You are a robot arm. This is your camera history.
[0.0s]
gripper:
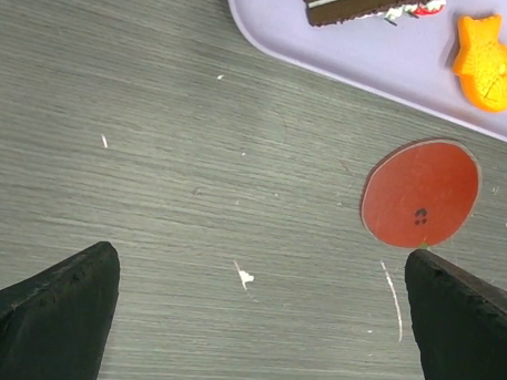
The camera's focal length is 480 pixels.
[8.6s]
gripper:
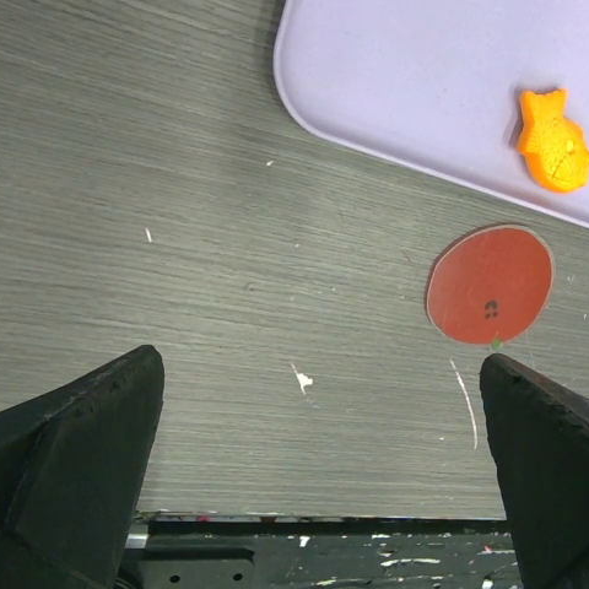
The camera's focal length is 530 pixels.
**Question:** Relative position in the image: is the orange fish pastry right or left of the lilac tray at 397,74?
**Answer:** right

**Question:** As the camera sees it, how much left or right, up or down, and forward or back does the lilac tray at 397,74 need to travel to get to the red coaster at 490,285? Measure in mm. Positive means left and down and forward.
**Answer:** (-66, +104, +62)

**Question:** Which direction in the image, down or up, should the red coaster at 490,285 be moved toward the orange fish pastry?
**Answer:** up

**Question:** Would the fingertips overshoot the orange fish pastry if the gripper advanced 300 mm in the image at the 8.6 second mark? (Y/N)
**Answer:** Y

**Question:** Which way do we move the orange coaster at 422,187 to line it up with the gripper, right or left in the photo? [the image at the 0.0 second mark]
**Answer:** left

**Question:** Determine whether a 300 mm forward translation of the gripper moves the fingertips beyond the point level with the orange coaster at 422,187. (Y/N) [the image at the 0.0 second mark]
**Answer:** Y

